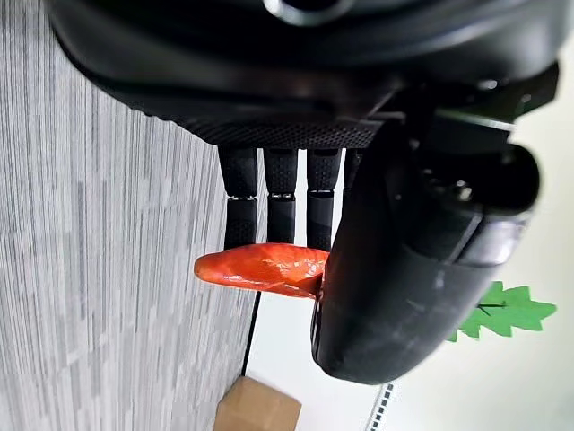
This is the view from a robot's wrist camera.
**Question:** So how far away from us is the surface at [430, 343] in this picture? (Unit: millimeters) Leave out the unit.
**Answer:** 70

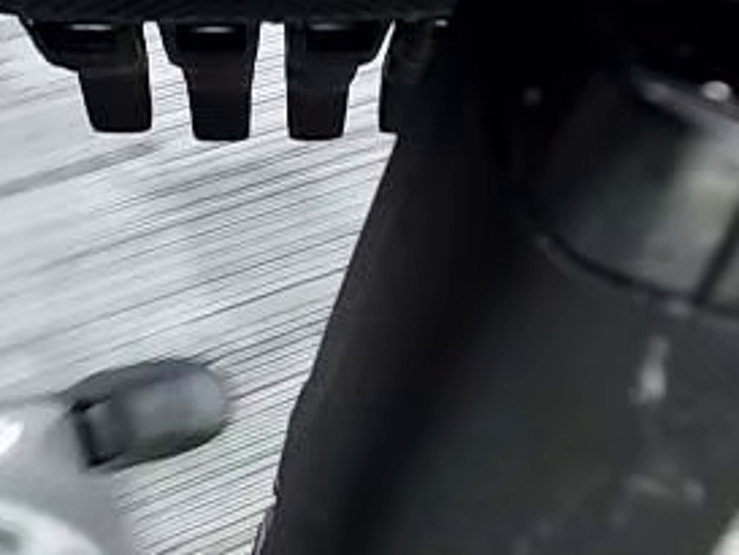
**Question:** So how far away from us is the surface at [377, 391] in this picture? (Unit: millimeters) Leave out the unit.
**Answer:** 64

